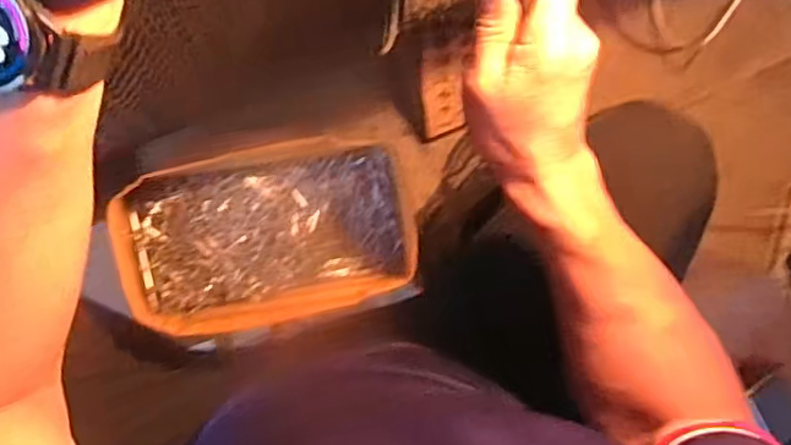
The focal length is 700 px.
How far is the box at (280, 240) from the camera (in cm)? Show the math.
Edges: (118, 276), (410, 202)
Physical size ≈ 23.1 cm
Size in pixels = sqrt((410 - 118)^2 + (276 - 202)^2) = 301 px
Distance from the camera = focal length * physical size / size in pixels = 700 * 23.1 / 301 = 53.7 cm
